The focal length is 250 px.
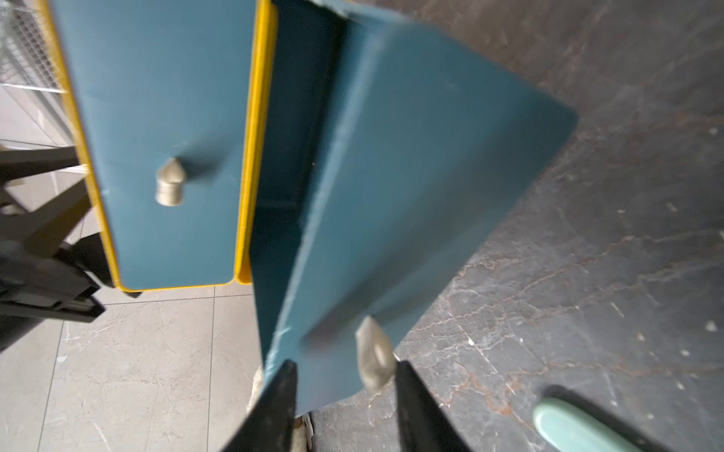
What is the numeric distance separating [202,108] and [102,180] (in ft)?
0.21

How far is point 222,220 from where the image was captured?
16.7cm

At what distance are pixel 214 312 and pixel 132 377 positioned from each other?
0.17 m

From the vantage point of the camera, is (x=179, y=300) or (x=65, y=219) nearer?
(x=65, y=219)

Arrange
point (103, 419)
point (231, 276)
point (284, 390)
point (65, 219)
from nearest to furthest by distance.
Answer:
point (284, 390) → point (65, 219) → point (231, 276) → point (103, 419)

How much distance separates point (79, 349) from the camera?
0.48 meters

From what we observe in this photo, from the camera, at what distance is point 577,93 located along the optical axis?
0.435ft

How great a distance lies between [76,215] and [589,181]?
0.901ft

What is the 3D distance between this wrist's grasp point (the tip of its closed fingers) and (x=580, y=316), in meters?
0.12

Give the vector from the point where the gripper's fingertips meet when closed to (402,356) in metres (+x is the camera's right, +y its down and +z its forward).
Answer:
(0.052, 0.067, 0.152)

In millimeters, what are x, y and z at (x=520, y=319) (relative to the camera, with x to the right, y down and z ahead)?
(104, 53, 153)

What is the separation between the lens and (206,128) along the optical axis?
0.13 metres

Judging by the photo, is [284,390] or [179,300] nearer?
[284,390]

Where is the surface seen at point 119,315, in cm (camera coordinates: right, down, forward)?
(-46.7, 17.0, 51.8)

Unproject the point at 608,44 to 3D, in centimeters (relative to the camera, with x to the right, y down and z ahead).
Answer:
(12.6, -8.2, 12.3)

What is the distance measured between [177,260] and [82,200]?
0.06m

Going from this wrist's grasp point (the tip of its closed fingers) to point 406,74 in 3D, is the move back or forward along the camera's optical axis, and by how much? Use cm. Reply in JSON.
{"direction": "back", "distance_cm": 5.1}

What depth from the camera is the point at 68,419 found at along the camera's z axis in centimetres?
44.9

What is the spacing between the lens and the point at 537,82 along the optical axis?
0.15 m

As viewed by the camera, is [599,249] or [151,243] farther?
[151,243]

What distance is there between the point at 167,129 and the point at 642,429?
9.80 inches

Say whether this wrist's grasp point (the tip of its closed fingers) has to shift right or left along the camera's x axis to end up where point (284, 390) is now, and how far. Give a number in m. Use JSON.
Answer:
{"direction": "left", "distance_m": 0.021}

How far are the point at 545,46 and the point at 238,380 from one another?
697 millimetres

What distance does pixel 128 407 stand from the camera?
0.48m

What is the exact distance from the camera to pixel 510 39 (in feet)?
0.54

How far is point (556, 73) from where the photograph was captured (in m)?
0.14

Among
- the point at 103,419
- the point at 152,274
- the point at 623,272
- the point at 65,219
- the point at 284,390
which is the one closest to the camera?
the point at 284,390
